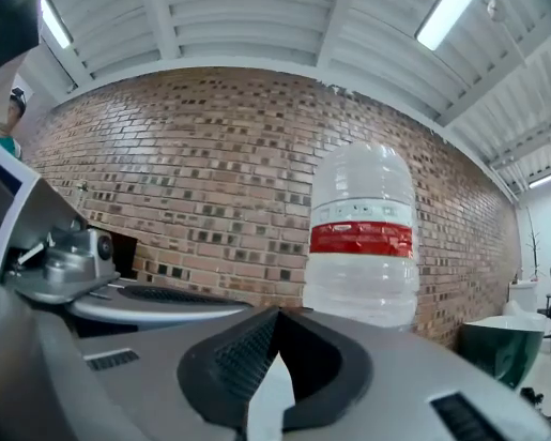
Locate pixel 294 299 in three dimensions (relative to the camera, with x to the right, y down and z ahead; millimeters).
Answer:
(82, 337, 643)

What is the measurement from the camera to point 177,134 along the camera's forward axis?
0.771 meters

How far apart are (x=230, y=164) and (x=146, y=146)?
542mm

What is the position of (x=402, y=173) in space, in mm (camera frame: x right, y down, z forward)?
(243, -91, 255)

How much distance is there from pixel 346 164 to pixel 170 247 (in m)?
0.729

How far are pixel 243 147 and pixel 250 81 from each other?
61.7 cm

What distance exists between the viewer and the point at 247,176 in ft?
2.464

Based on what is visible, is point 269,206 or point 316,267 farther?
point 269,206

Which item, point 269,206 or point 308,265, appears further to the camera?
point 269,206

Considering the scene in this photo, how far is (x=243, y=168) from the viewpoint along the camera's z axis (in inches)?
29.85

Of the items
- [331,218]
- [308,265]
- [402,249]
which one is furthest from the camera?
[308,265]

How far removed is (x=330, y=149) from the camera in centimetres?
84.7

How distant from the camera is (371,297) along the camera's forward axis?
20.5cm

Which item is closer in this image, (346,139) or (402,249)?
(402,249)

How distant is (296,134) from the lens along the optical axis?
2.776ft

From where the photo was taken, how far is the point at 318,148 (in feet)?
2.752

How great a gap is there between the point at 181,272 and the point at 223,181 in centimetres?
45.0

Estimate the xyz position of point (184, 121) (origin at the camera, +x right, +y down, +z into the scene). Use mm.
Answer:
(-535, -585, 797)

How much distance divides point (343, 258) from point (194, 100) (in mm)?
1218

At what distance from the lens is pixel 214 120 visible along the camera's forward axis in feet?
2.676

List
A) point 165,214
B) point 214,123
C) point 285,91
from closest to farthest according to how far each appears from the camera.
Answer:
point 165,214 → point 214,123 → point 285,91

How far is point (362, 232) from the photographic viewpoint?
23.5cm

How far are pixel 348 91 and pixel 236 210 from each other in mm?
1294
